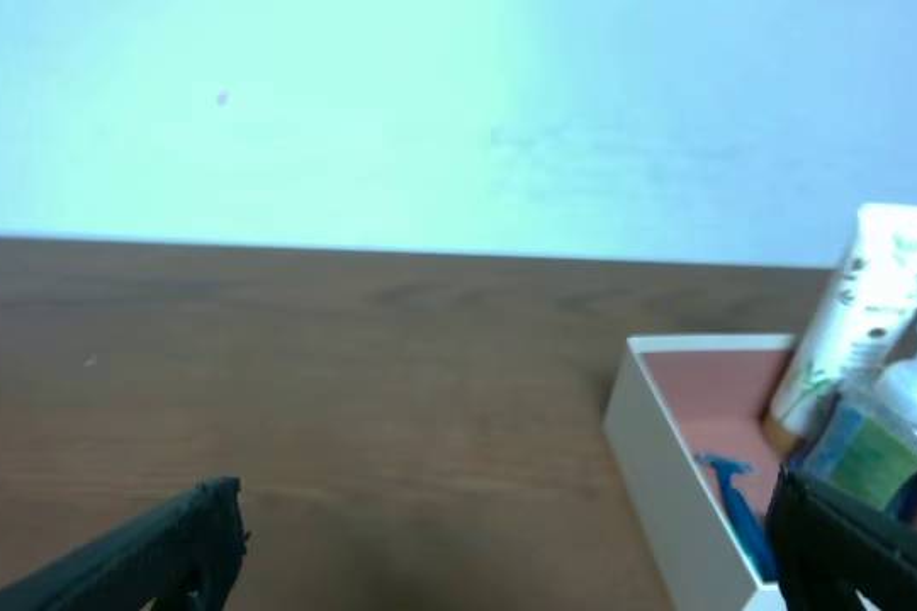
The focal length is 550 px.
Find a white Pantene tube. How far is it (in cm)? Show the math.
Pixel: (911, 238)
Endpoints: (824, 295), (893, 344)
Apparent size = sqrt((893 - 824)**2 + (344 - 295)**2) = 85 px
Actual size ~ 5.8 cm
Distance = focal length * actual size / apparent size = 550 * 5.8 / 85 = 37.5 cm
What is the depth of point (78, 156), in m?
0.576
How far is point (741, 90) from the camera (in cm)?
59.1
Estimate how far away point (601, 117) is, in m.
0.596
